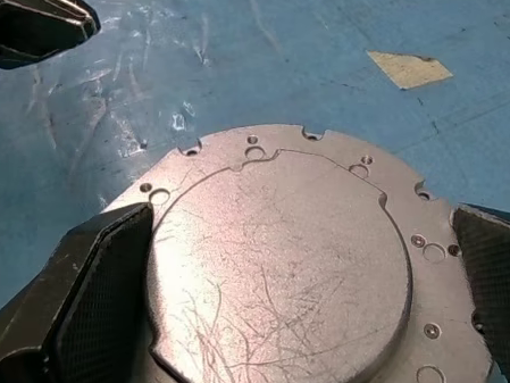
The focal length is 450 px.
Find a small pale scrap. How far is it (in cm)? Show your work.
Location: (410, 71)
Opposite edges: (381, 69), (451, 76)
Apparent size = √((451 − 381)² + (76 − 69)²) = 70 px
Actual size ≈ 2.9 cm
Depth = focal length × actual size / apparent size = 450 × 2.9 / 70 = 18.6 cm
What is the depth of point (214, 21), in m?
0.220
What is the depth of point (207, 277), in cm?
8.7
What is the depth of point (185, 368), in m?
0.076
